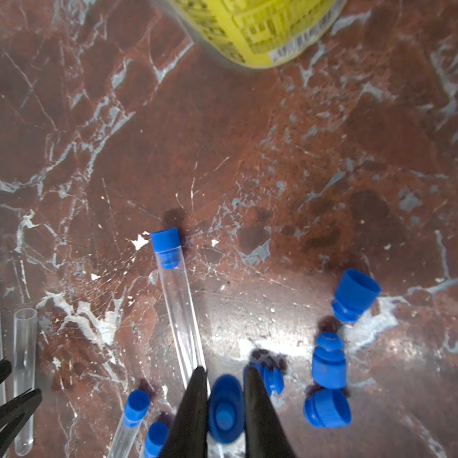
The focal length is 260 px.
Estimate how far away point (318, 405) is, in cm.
12.7
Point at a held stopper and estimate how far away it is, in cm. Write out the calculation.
Pixel: (226, 412)
Opposite edges: (208, 409), (244, 409)
Apparent span = 244 - 208 = 36 px
Actual span ≈ 1.1 cm
Distance = focal length × actual span / apparent span = 260 × 1.1 / 36 = 7.9 cm
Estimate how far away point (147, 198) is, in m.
0.157
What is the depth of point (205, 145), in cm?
13.8
